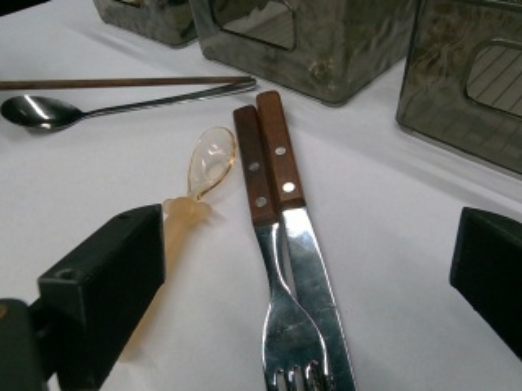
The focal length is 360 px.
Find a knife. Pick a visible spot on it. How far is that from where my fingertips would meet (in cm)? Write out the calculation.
Where the fingertips would meet: at (300, 216), depth ≈ 11.2 cm
Knife: at (314, 297), depth ≈ 14.5 cm
Forward = object depth − fingertip depth = 14.5 − 11.2 = 3.3 cm
Right of the fingertips ≈ 0.8 cm
Down from the fingertips ≈ 3.5 cm
Distance = √(forward² + right² + down²) = √(3.3² + 0.8² + 3.5²) = 4.9 cm
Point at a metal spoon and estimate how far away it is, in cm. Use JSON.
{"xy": [38, 113], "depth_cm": 25.8}
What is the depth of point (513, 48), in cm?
14.8
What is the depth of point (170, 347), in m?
0.139
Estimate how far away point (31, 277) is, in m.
0.170
